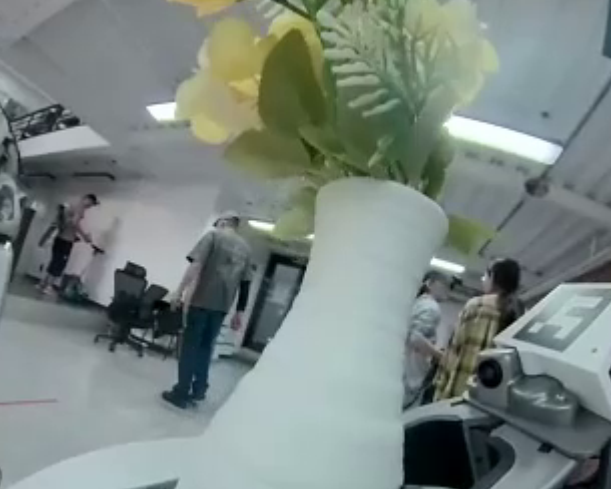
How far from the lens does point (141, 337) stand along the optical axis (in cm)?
390.6

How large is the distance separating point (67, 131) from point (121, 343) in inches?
153.45

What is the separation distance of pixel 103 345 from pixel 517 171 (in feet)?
15.91

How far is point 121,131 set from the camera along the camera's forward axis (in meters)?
3.94

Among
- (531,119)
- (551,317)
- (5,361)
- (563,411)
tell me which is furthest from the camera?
(531,119)

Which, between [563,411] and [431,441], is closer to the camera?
[563,411]

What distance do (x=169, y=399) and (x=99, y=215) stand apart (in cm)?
432.0

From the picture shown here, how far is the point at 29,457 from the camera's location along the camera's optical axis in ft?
2.45

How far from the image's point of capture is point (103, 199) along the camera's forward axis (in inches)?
202.65

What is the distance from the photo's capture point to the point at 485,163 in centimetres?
276.8

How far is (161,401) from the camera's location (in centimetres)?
206.4

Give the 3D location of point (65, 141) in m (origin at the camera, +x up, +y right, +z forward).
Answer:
(2.034, -3.973, 4.496)

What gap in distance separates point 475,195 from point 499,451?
12.044ft

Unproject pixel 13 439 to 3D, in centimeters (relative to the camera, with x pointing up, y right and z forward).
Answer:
(-74.4, -130.4, 79.6)

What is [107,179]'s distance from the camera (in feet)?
17.36

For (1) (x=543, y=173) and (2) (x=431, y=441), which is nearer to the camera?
(2) (x=431, y=441)

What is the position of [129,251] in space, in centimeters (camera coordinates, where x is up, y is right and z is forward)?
(1.6, -293.3, 472.9)

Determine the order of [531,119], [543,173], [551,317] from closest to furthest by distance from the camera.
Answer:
[551,317], [531,119], [543,173]

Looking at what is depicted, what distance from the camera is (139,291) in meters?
3.78

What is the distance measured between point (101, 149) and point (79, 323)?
269.7 centimetres

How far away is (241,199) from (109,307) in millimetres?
2804

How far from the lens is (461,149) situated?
275.9cm

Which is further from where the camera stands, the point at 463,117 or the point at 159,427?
the point at 463,117
